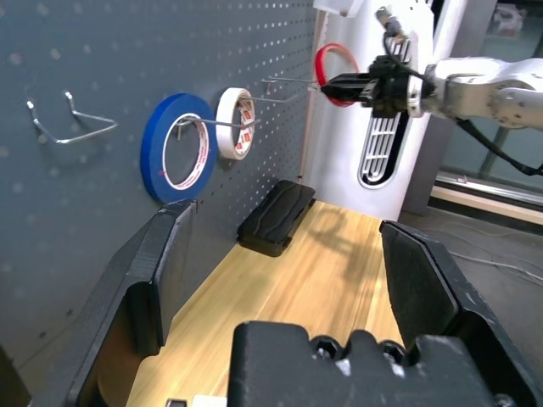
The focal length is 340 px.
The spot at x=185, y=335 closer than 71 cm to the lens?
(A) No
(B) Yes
B
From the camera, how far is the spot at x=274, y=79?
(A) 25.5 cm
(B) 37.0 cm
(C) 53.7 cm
C
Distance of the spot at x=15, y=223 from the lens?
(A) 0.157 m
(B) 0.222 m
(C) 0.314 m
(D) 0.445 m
B
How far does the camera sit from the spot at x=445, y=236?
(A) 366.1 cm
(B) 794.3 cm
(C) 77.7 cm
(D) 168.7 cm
D
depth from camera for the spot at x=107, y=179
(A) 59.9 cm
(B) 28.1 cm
B
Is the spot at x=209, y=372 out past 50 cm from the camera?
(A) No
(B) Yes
A
